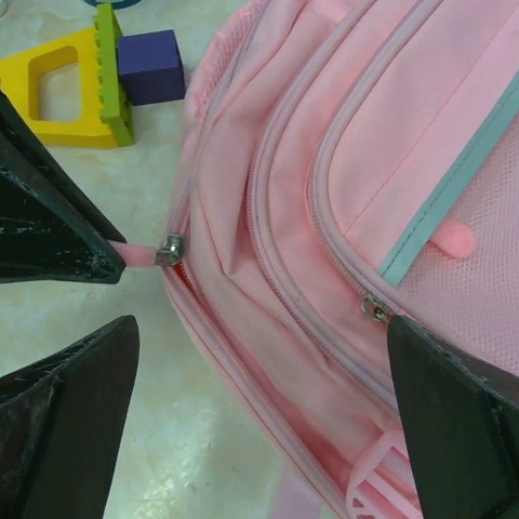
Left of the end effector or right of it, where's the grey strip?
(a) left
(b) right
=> b
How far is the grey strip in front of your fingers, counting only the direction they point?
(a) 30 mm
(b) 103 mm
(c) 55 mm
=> c
